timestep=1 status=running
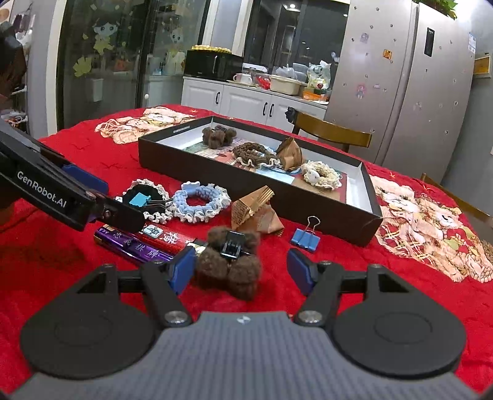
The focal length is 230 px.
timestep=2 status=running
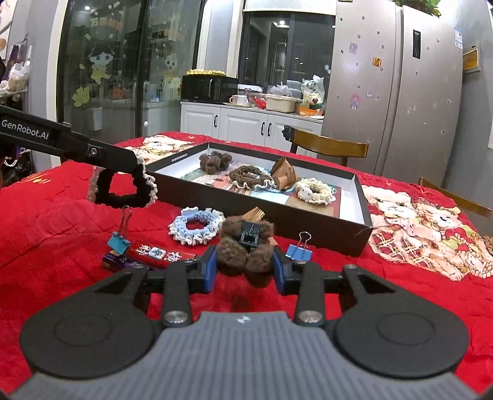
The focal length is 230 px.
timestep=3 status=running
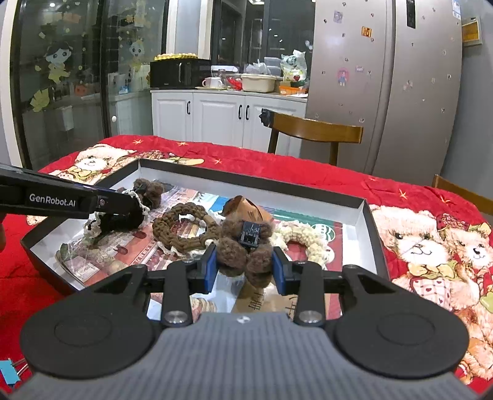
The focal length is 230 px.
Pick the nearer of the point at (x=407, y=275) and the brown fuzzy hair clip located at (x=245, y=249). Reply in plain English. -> In the depth comparison of the point at (x=407, y=275) and the brown fuzzy hair clip located at (x=245, y=249), the closer one is the brown fuzzy hair clip located at (x=245, y=249).
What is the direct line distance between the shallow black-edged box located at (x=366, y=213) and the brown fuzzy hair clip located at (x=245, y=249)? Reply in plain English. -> From the shallow black-edged box located at (x=366, y=213) to the brown fuzzy hair clip located at (x=245, y=249) it is 6.7 in.
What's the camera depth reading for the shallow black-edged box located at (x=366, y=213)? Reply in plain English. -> From the lens, the shallow black-edged box located at (x=366, y=213) is about 9.3 in away.
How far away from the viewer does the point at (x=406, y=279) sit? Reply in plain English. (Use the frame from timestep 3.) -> The distance between the camera and the point at (x=406, y=279) comes out to 7.2 in.
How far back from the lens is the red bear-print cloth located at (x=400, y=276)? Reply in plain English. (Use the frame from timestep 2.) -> The image puts the red bear-print cloth located at (x=400, y=276) at a depth of 8.1 in.
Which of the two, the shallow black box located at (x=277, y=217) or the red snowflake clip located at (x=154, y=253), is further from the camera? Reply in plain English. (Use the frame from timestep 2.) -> From the camera's viewpoint, the farther of the shallow black box located at (x=277, y=217) and the red snowflake clip located at (x=154, y=253) is the shallow black box.
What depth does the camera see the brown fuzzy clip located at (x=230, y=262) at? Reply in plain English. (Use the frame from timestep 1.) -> The z-distance from the camera to the brown fuzzy clip located at (x=230, y=262) is 6.1 in.
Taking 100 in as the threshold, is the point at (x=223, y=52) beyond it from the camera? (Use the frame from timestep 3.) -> No
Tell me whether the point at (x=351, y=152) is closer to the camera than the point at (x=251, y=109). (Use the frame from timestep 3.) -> Yes
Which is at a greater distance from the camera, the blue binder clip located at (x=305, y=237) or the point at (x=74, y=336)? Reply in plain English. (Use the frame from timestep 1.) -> Of the two, the blue binder clip located at (x=305, y=237) and the point at (x=74, y=336), the farther is the blue binder clip located at (x=305, y=237).
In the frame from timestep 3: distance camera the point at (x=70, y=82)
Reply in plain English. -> The depth at the point at (x=70, y=82) is 44.6 in.
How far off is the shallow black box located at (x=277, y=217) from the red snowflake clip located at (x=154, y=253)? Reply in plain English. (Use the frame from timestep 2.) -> A straight line from the red snowflake clip located at (x=154, y=253) to the shallow black box located at (x=277, y=217) would be 5.5 in long.
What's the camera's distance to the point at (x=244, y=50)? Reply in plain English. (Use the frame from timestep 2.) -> From the lens, the point at (x=244, y=50) is about 84.5 in away.
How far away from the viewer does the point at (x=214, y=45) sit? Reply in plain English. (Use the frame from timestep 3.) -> The z-distance from the camera to the point at (x=214, y=45) is 75.1 in.
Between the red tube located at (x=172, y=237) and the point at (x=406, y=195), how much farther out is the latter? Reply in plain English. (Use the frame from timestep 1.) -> How much farther the point at (x=406, y=195) is than the red tube located at (x=172, y=237) from the camera: 8.2 in.
